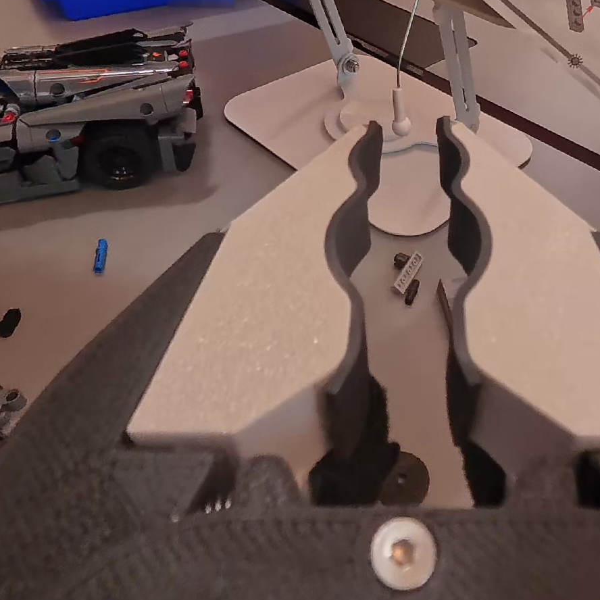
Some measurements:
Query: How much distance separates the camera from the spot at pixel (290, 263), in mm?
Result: About 90 mm.
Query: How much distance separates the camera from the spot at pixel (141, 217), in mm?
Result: About 381 mm.
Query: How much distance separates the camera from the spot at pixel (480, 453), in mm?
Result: About 259 mm.
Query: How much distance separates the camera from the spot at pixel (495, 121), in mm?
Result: About 423 mm.
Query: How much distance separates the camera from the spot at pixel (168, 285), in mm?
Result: About 90 mm.
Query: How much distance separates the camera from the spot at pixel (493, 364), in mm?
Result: About 71 mm.
